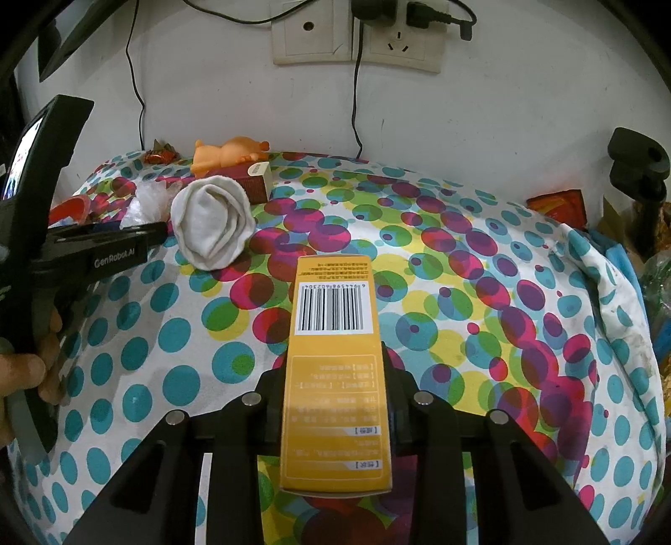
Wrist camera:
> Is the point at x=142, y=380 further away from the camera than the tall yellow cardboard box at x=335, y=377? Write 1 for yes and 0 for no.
1
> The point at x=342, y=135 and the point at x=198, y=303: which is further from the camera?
The point at x=342, y=135
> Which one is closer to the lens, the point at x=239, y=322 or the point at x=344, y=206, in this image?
The point at x=239, y=322
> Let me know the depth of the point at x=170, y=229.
198 millimetres
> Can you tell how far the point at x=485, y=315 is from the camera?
142 millimetres
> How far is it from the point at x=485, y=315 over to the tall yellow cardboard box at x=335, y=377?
118 millimetres
